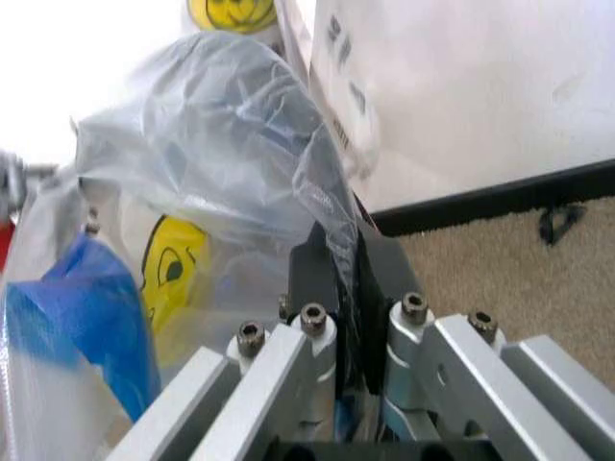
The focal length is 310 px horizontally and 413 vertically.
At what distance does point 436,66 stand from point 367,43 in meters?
0.094

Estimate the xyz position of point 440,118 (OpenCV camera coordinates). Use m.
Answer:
(0.194, -0.124, 0.447)

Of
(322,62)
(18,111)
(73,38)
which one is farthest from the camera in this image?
(18,111)

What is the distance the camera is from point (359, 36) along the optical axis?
0.406 m

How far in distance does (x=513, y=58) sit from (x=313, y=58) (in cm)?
27.0

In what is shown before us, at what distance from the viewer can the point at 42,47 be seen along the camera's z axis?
1.581ft

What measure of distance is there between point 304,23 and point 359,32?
154 mm

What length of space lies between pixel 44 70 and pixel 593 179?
85.9 cm

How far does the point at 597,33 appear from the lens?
36.5cm

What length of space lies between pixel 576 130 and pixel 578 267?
0.468 ft

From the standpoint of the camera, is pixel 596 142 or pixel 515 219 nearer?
pixel 596 142

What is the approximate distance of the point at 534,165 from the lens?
46.4cm

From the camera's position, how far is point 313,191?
118 millimetres

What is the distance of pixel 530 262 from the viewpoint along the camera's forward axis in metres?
0.459

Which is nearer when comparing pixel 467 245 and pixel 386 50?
pixel 386 50

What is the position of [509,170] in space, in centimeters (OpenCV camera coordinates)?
(31.3, -7.3, 47.5)

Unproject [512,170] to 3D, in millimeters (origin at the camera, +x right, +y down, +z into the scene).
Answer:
(317, -73, 474)

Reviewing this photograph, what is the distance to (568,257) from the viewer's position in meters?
0.444

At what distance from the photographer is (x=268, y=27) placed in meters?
0.379

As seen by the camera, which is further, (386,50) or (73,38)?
(73,38)

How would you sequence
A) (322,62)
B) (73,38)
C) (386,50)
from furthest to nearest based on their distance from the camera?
(73,38) → (386,50) → (322,62)

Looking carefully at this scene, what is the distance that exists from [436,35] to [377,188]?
0.195m

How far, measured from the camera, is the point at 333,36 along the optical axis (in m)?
0.377
